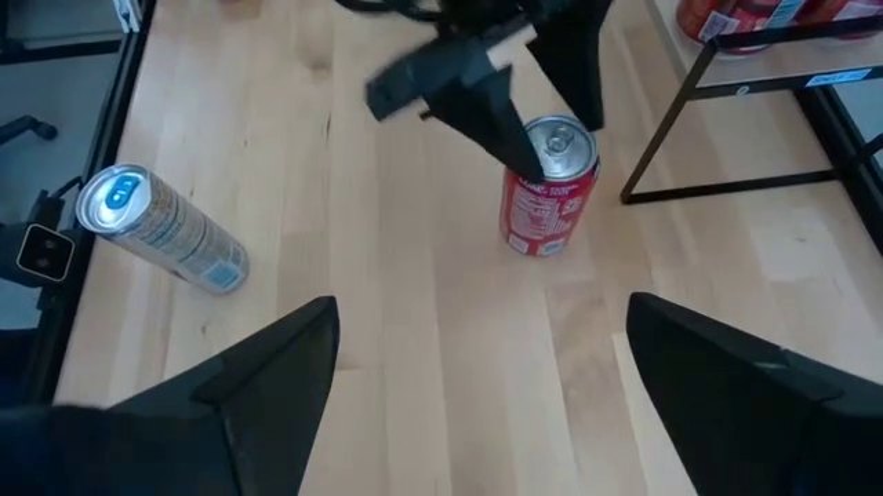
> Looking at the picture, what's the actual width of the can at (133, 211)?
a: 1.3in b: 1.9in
b
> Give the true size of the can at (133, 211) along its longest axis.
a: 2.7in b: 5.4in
b
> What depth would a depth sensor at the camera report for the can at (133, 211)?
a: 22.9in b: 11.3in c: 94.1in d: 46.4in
b
